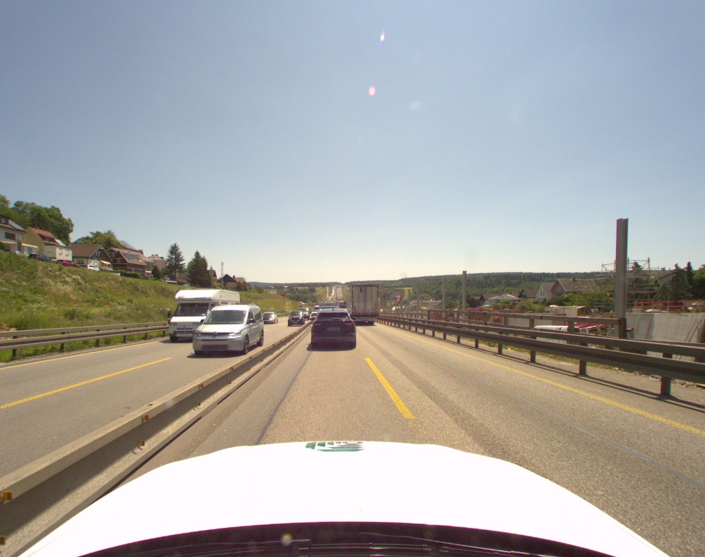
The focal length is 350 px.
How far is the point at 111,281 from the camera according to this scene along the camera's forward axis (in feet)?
197

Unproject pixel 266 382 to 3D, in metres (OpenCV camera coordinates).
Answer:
(-1.83, 2.16, 7.17)

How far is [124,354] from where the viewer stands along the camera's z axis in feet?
39.5

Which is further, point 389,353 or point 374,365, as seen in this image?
point 389,353

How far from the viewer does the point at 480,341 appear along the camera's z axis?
16.0m

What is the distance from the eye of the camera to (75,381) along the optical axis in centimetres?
723

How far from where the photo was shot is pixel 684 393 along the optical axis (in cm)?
646

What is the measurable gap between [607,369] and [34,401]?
39.1 feet

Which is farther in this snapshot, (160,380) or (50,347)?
(50,347)

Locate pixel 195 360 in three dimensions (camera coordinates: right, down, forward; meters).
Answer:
(-4.83, 2.49, 10.34)

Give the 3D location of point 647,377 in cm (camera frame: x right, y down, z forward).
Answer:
(622, 210, 777)

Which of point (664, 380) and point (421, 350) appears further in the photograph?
point (421, 350)

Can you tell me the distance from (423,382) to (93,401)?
6.09m

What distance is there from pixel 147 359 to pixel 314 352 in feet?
17.9

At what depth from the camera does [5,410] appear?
5090 mm

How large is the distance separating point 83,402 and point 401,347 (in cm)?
1088

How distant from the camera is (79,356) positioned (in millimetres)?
11695

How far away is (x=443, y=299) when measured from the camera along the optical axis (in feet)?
108

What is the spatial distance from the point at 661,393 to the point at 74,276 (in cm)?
6030

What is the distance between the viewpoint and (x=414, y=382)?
7.28 m

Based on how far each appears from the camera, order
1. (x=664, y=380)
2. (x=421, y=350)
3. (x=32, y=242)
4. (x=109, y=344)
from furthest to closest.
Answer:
(x=32, y=242)
(x=109, y=344)
(x=421, y=350)
(x=664, y=380)

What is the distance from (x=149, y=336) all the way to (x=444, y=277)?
80.2 feet

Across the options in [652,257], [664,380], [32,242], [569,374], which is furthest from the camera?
[32,242]
